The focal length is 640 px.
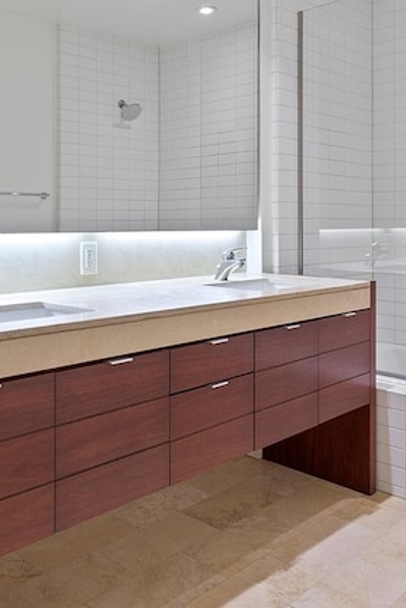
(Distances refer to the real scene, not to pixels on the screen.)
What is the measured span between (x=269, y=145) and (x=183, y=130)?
1.81 ft

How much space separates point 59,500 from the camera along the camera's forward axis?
1.65 meters

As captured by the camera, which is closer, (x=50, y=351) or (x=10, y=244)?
(x=50, y=351)

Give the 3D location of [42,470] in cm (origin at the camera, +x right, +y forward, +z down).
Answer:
(-40, 160, 40)

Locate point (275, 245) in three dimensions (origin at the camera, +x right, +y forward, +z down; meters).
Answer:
(0.35, 3.24, -0.31)

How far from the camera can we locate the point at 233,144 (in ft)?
10.1

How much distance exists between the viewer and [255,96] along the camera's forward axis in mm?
3146

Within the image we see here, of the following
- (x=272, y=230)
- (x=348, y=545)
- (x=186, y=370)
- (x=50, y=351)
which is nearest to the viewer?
(x=50, y=351)

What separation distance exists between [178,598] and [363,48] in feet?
9.23

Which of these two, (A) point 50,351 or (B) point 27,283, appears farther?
(B) point 27,283

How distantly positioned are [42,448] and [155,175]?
59.1 inches

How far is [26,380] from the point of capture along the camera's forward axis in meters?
1.55

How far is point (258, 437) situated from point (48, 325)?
0.99 meters

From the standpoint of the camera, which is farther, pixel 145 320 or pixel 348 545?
pixel 348 545

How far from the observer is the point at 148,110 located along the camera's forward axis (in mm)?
2676

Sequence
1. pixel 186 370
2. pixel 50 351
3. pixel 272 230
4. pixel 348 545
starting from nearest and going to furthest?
pixel 50 351
pixel 186 370
pixel 348 545
pixel 272 230

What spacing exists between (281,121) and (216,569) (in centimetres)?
205

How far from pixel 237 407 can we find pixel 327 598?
2.05ft

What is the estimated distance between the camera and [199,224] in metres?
2.98

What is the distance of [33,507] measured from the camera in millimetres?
1590

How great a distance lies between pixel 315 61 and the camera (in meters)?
3.29

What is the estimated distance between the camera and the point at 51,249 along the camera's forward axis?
240 centimetres

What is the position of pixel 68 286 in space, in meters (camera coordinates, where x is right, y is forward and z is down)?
(-0.53, 2.48, -0.08)
